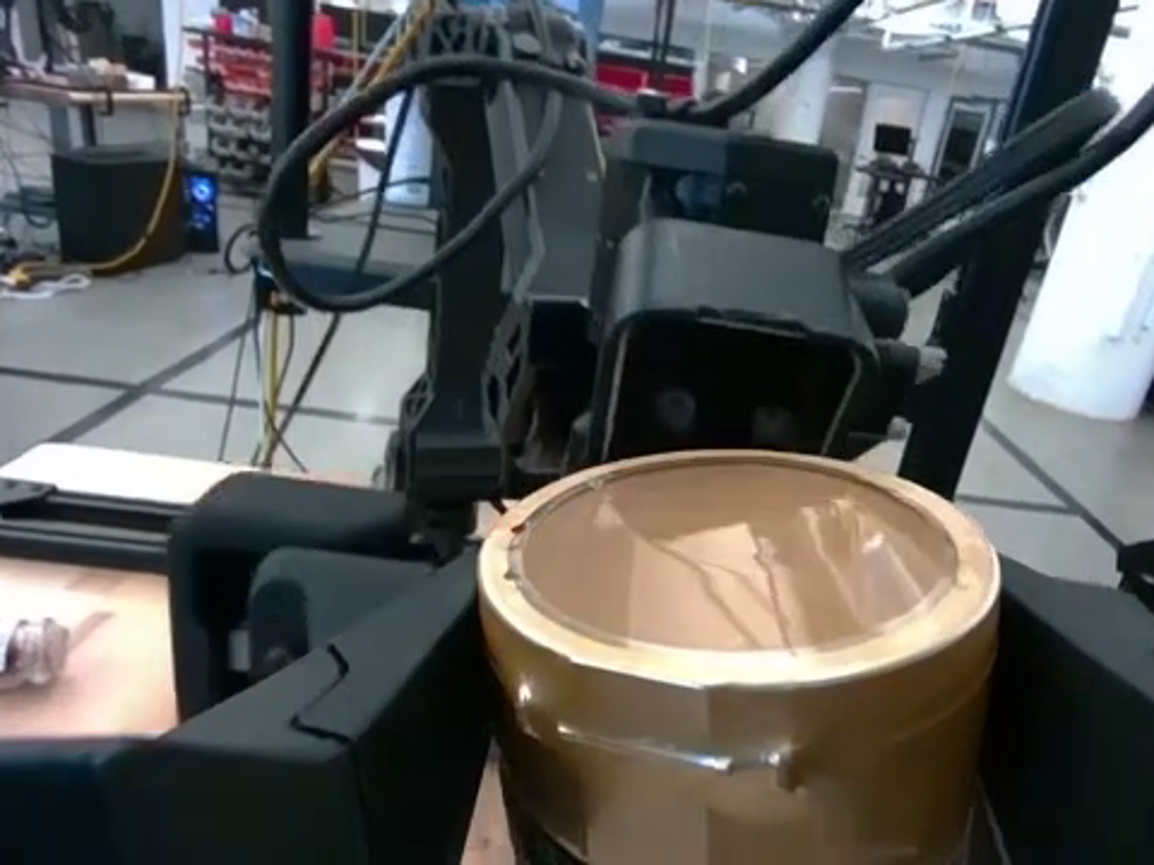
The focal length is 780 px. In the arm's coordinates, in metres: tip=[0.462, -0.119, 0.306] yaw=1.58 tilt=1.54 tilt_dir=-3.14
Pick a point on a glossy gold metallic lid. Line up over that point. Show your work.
Glossy gold metallic lid: at (739, 577)
Spot straight below the gripper: (716, 574)
Error right in the image ≈ -0.001 m
Error up in the image ≈ -0.021 m
Image right, in the arm's axes = (cos(yaw), sin(yaw)) = (cos(1.58), sin(1.58)) = (-0.009, 1.000)
Image up, in the arm's axes = (-sin(yaw), cos(yaw)) = (-1.000, -0.009)
Move = error right × image right + error up × image up = -0.001 × (-0.009, 1.000) + (-0.021) × (-1.000, -0.009) = (0.021, -0.001) m
Goal = tip + move = (0.462, -0.119) + (0.021, -0.001) = (0.483, -0.120) m
Length of the move = √(0.021² + (-0.001)²) = 0.021 m
Lined up already (within 0.02 m)? 0.021 ≥ 0.02, so no
